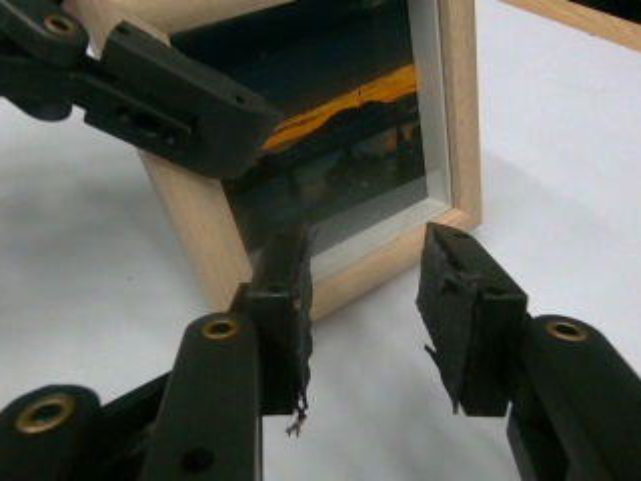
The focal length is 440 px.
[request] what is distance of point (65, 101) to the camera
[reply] Point (65, 101) lies at roughly 7.4 cm from the camera.
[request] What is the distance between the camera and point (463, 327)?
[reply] The range from the camera to point (463, 327) is 7.9 cm.
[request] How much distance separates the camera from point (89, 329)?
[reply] In camera coordinates, point (89, 329) has a depth of 17.3 cm.
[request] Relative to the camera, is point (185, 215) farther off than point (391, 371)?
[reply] No
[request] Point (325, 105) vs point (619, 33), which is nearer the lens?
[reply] Of point (325, 105) and point (619, 33), the camera is closer to point (325, 105).
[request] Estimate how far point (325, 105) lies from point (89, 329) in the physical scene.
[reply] The actual distance between point (89, 329) and point (325, 105) is close to 12.7 cm.
